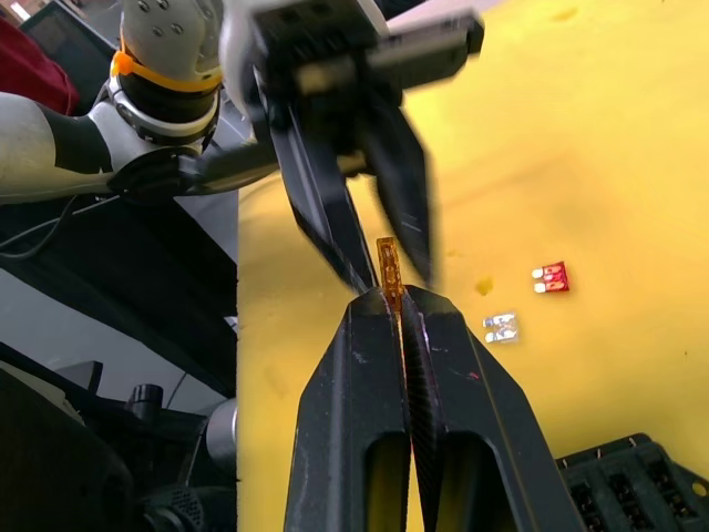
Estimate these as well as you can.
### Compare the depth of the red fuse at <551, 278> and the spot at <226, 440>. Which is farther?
spot at <226, 440>

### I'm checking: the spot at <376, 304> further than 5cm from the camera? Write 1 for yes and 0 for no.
1

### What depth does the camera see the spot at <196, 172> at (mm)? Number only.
156

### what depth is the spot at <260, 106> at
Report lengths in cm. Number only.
14.7

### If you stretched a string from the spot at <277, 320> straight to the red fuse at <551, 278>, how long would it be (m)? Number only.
0.187

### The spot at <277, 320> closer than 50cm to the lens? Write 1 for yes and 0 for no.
1

